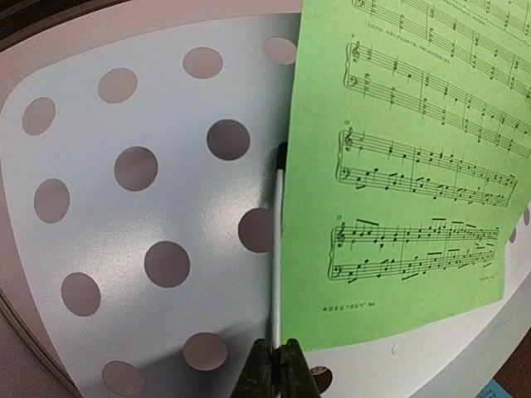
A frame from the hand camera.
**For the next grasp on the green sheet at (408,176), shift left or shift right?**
Right

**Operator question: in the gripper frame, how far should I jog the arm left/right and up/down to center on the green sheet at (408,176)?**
66 mm right, 49 mm up

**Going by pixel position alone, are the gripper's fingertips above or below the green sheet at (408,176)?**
Below

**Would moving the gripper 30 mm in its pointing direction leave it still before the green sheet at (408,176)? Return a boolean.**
True

